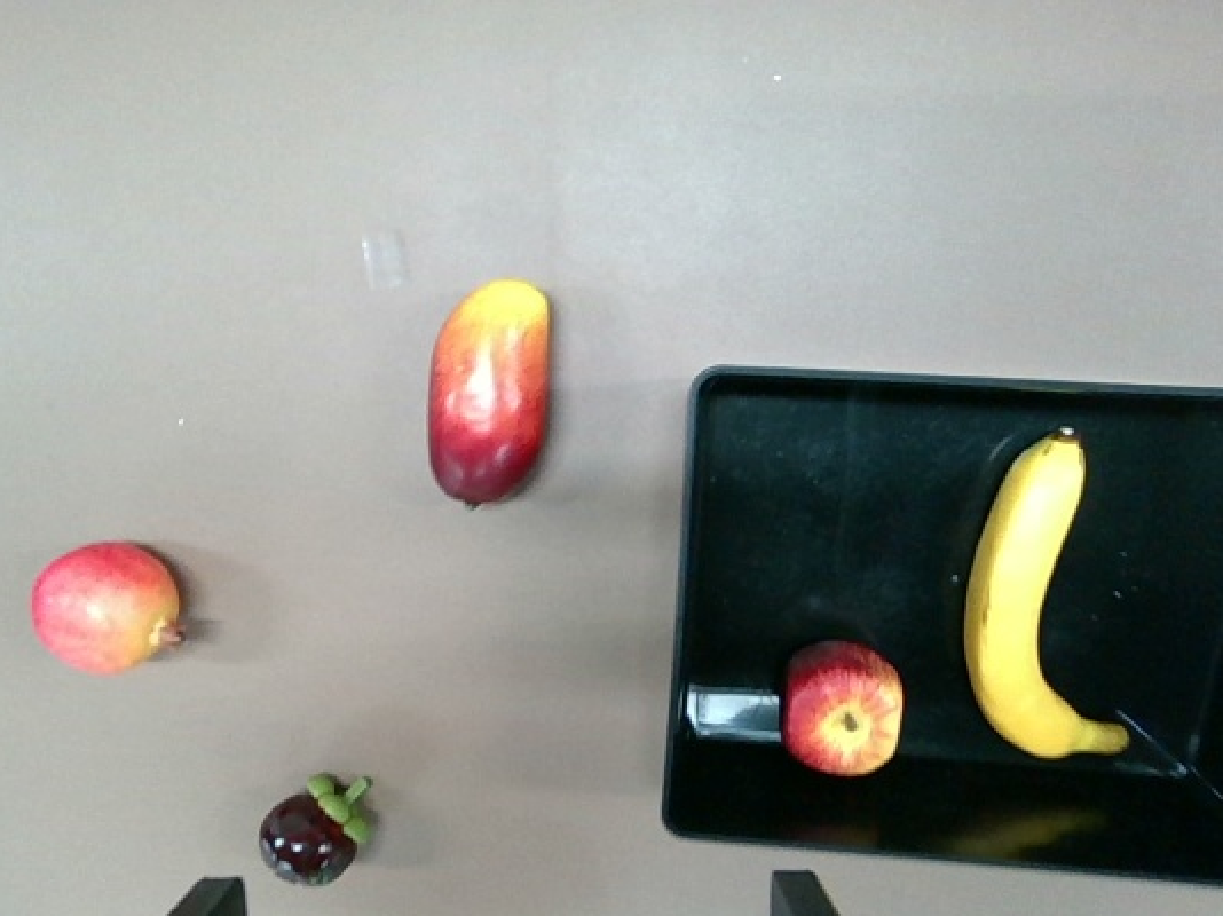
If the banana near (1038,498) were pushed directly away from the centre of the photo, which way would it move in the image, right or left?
right
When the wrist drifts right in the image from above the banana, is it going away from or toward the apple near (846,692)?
away from
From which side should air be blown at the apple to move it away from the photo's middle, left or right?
left
